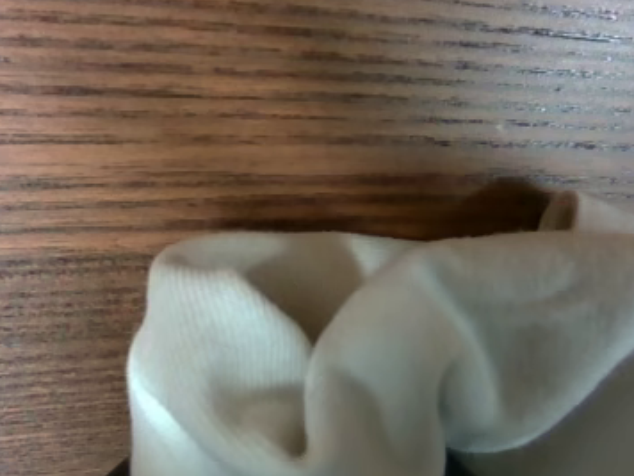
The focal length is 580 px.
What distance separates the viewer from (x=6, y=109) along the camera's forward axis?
0.069 m

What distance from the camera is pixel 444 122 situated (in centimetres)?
8.6

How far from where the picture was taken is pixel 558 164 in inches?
3.72

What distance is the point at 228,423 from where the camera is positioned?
66 mm

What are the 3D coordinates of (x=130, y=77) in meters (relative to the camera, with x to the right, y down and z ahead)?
(-0.023, -0.020, 0.072)

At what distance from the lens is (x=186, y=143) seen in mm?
77

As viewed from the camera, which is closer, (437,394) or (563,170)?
(437,394)

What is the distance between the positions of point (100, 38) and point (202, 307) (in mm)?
34

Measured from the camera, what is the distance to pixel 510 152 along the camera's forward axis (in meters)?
0.091

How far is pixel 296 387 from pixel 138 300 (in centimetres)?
2.9

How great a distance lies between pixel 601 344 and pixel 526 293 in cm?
1.3

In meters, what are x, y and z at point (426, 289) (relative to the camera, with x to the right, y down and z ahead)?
(0.013, 0.006, 0.070)

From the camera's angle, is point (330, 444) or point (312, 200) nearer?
point (330, 444)

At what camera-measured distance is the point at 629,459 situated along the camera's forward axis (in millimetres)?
82

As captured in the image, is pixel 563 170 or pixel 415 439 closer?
pixel 415 439

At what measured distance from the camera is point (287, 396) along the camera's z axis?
6.8 cm

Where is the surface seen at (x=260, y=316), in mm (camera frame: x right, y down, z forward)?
(-7, 10, 70)

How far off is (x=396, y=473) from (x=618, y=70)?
0.069 metres

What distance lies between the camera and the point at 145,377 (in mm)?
68

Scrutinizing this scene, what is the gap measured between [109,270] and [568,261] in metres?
0.061
